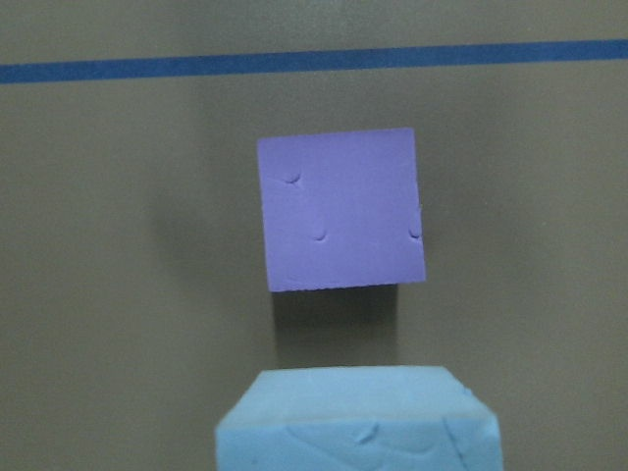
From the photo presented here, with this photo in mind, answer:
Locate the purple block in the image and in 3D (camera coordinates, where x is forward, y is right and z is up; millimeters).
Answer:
[340,209], at (174, 10, 9)

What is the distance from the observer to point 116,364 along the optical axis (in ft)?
0.784

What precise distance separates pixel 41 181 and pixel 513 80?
0.821 feet

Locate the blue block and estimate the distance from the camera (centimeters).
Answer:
[357,421], 11.6 centimeters

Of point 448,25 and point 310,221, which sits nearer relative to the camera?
point 310,221

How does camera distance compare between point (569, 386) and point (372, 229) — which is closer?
point (372, 229)

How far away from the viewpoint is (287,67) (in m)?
0.233

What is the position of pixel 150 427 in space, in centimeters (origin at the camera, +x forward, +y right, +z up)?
(23.9, -8.7, -10.3)

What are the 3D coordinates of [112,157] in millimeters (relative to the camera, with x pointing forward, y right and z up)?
(236, -105, 40)

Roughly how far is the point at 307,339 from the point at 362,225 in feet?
0.291

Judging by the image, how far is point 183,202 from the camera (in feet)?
0.774

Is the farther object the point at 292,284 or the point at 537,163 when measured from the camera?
the point at 537,163

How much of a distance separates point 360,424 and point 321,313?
0.397 feet

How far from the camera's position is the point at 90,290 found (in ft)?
0.781

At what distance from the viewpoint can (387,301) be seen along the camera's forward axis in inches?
9.28

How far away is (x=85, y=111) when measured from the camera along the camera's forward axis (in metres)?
0.235

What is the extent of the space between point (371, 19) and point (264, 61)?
0.059 meters

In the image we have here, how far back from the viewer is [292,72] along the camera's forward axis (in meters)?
0.233

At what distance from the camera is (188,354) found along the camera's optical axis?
0.781 feet
